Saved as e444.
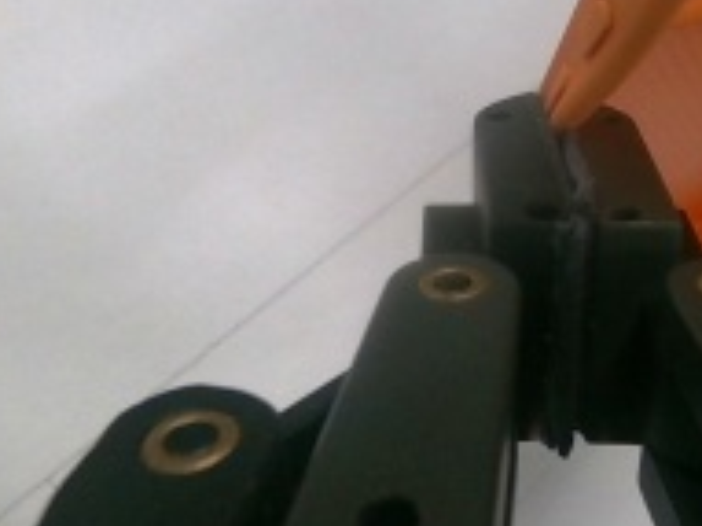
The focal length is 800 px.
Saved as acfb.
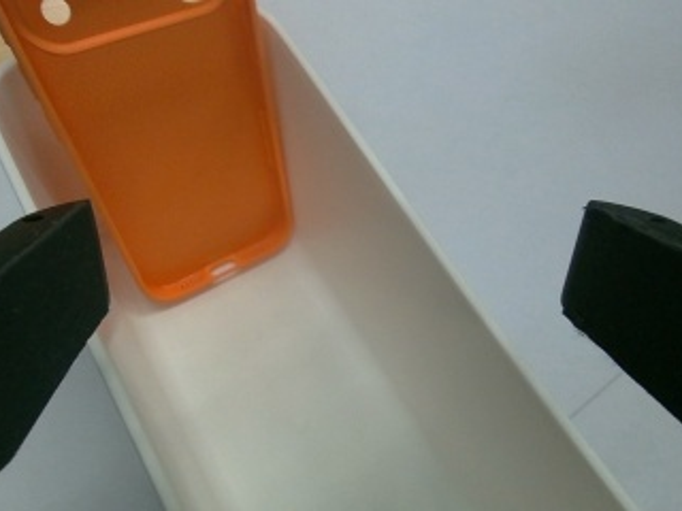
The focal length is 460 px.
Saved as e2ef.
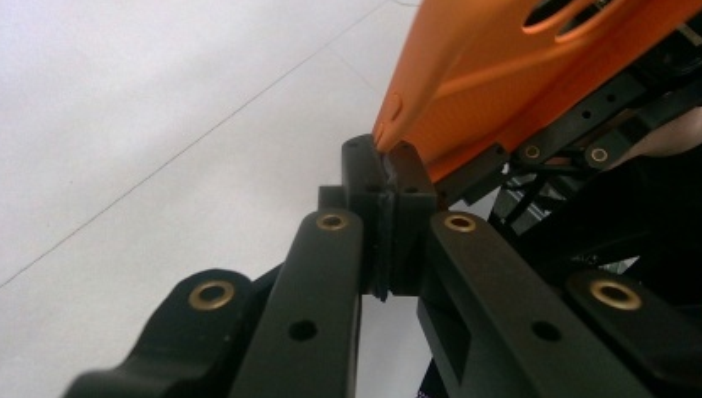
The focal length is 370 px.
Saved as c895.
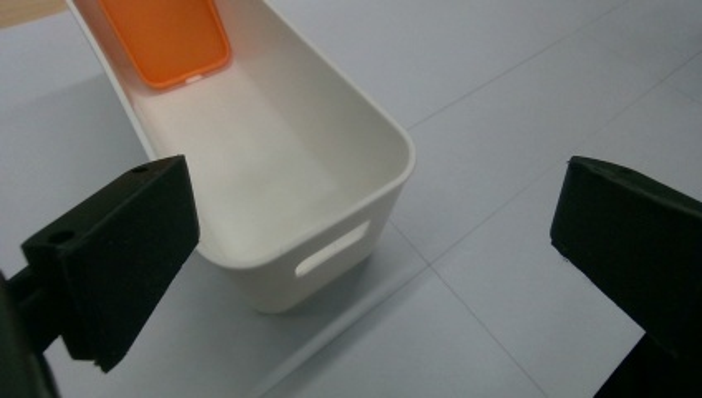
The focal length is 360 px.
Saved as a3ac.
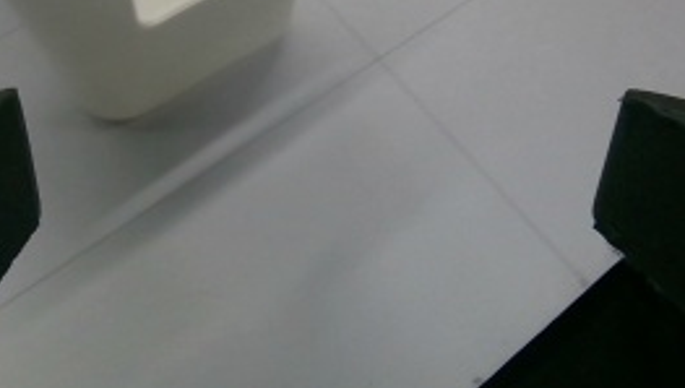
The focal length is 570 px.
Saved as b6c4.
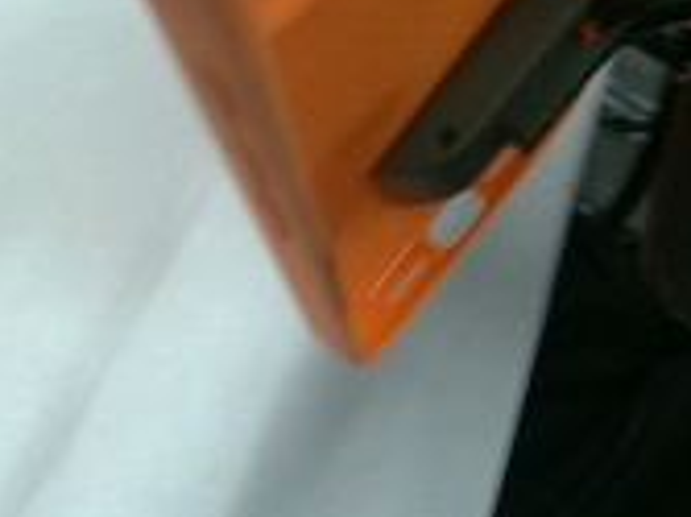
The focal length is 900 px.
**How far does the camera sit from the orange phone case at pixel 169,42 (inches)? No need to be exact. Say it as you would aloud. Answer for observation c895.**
eleven inches

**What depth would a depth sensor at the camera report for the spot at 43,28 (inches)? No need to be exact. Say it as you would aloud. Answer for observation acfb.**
five inches

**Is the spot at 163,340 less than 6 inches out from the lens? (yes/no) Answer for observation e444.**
no

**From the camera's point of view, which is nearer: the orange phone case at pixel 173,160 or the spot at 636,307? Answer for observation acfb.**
the spot at 636,307

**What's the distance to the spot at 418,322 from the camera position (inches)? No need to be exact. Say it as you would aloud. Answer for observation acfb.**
six inches

